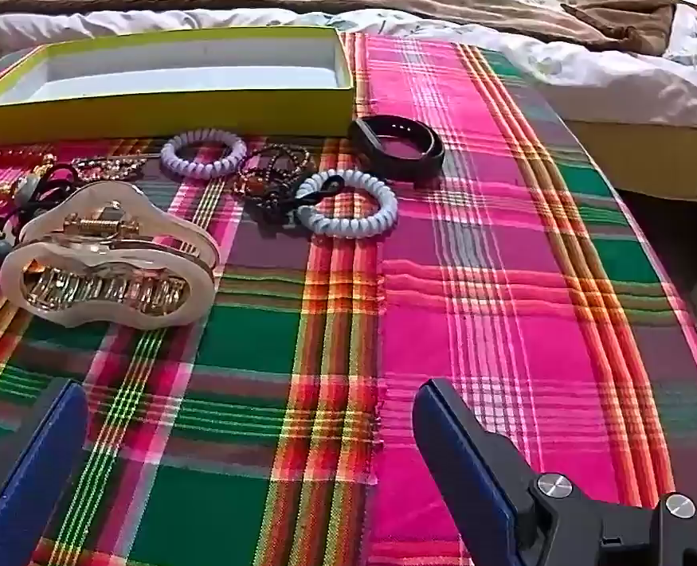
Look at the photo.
Depth-wise, the surface at <645, 99> or the surface at <394, 37>: which comes first?
Options: the surface at <394, 37> | the surface at <645, 99>
the surface at <394, 37>
what depth is the surface at <260, 301> at
Options: 9.5 cm | 89.4 cm | 42.3 cm | 20.0 cm
20.0 cm
Is the surface at <286, 154> nearer than 60 cm to the camera or not?
Options: Yes | No
Yes
How far away does the surface at <10, 314> sit from the point where this was shot?
Options: 17.6 cm | 36.1 cm | 25.2 cm | 51.7 cm
17.6 cm
For this photo, is the surface at <279, 194> or the surface at <303, 62> closer to the camera?
Options: the surface at <279, 194> | the surface at <303, 62>
the surface at <279, 194>
Estimate the real-world distance between the surface at <645, 99> and the surface at <286, 154>.
Options: 137.2 cm | 80.3 cm | 47.1 cm | 27.6 cm
80.3 cm
how far apart the surface at <279, 194> and the surface at <260, 301>
Options: 3.5 cm | 6.6 cm
6.6 cm
Measure the surface at <303, 62> to the surface at <10, 314>, straight line.
Options: 32.2 cm | 18.2 cm
32.2 cm
